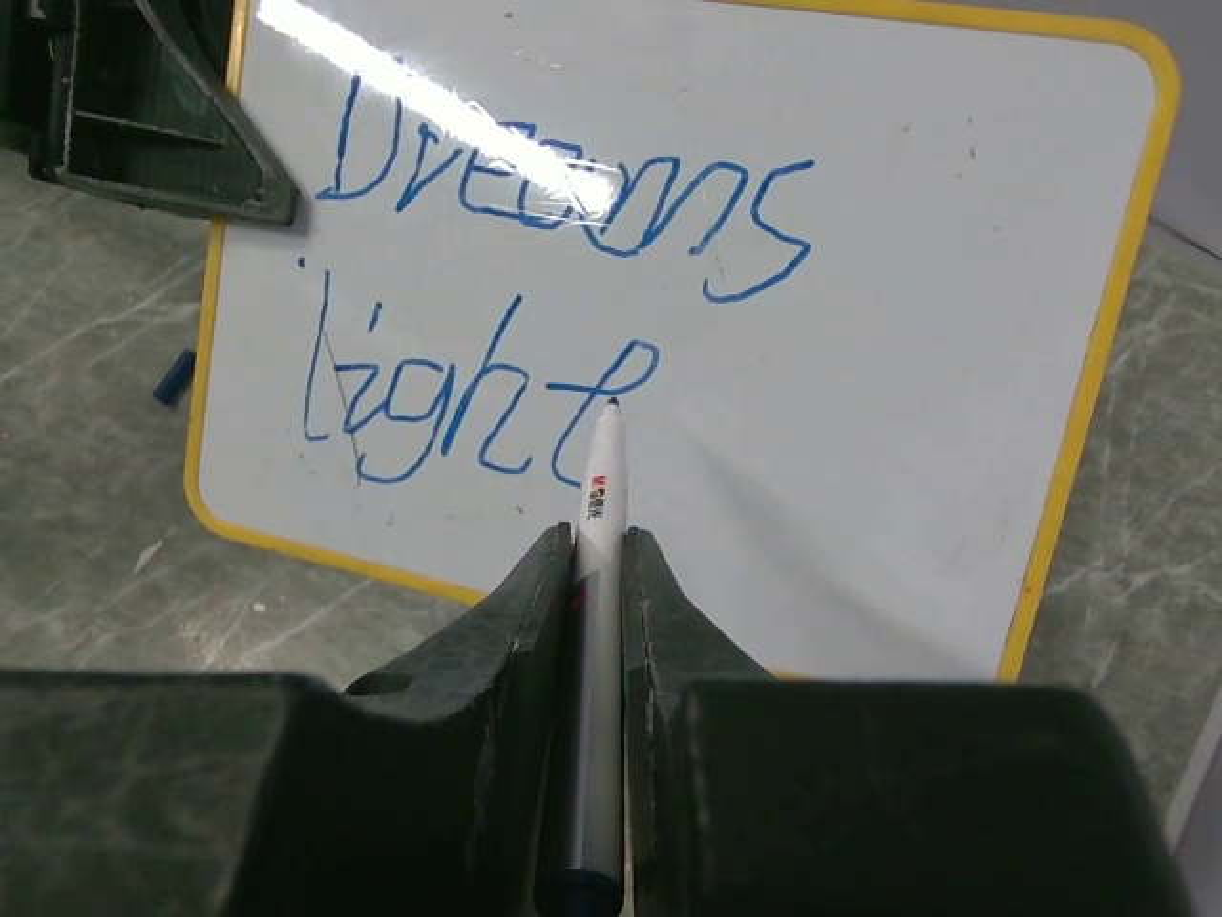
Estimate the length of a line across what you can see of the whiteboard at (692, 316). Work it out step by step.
Real span ≈ 29.0 cm
Edges: (211, 260), (1102, 365)
Apparent span = √((1102 - 211)² + (365 - 260)²) = 897 px
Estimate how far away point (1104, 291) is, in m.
0.21
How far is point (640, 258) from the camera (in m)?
0.23
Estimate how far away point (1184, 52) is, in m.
0.48
